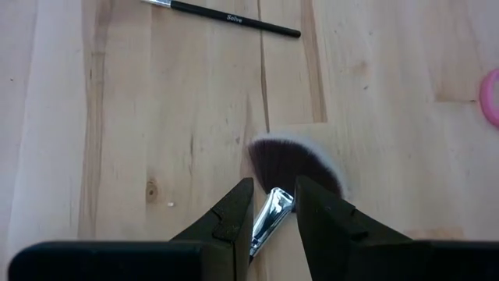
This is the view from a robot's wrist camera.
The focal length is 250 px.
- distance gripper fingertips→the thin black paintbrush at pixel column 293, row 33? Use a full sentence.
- Right now, the thin black paintbrush at pixel column 293, row 33 is 13.9 cm from the gripper tips.
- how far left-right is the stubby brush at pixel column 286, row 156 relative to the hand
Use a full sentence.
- The horizontal offset in the image from the tool tip to the stubby brush at pixel column 286, row 156 is 1.4 cm to the right.
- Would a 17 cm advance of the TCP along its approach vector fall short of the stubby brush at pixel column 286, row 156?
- No
